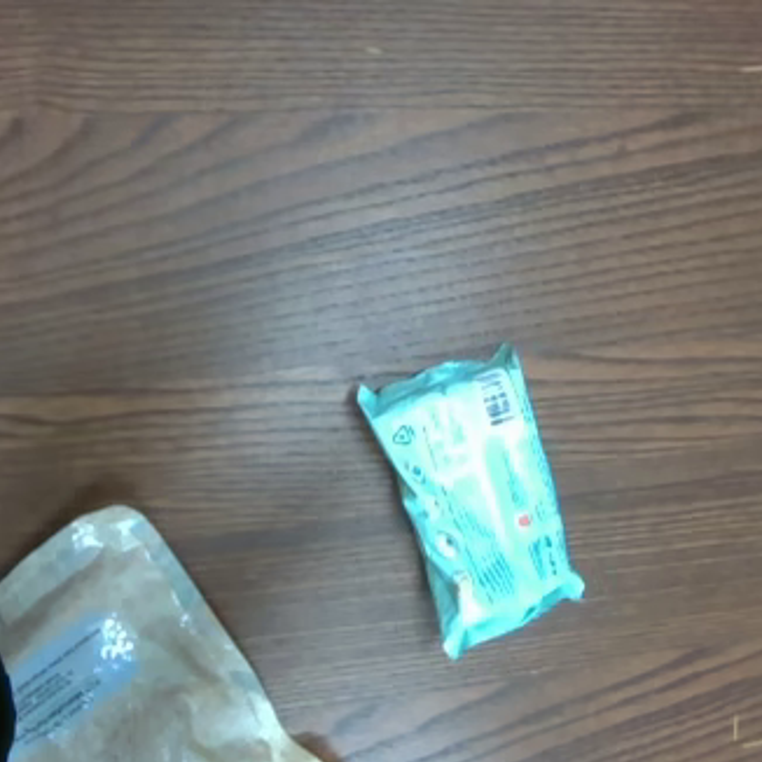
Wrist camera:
If we only count the gripper's forward direction, how far is the green packet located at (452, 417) from the fingertips, in m?

roughly 0.240 m

Figure out whether the green packet lies left or right of the hand.

right

